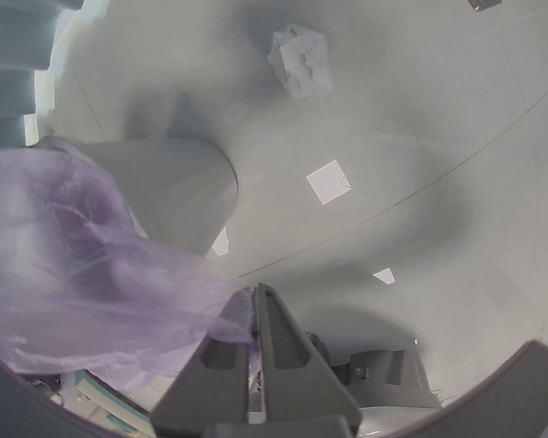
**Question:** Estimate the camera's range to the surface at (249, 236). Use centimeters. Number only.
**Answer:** 38.4

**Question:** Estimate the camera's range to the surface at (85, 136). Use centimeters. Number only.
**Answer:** 34.5

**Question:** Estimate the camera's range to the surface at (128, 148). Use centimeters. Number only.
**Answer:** 14.5

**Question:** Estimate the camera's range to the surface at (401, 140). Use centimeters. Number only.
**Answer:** 27.0

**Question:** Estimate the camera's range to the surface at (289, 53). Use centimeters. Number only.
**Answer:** 17.2

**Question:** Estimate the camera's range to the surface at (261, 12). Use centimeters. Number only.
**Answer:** 21.0

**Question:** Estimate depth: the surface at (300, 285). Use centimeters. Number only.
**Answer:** 42.0

